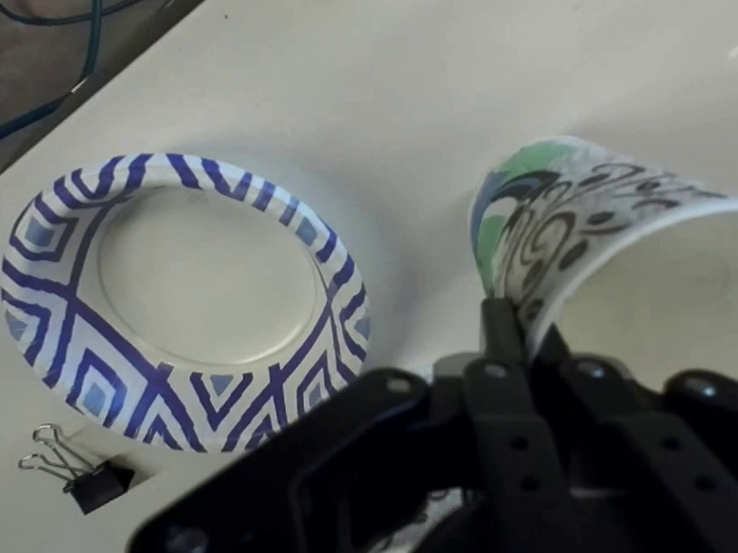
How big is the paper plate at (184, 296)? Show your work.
Real size ≈ 14.7 cm
Opposite edges: (4, 257), (366, 347)
Size in pixels = √((366 − 4)² + (347 − 257)²) = 373 px
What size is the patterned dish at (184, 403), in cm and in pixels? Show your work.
Real size ≈ 14.7 cm
Opposite edges: (4, 257), (366, 348)
Size in pixels = √((366 − 4)² + (348 − 257)²) = 373 px
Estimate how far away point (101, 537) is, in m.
0.408
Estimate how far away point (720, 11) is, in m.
0.249
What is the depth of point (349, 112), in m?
0.268
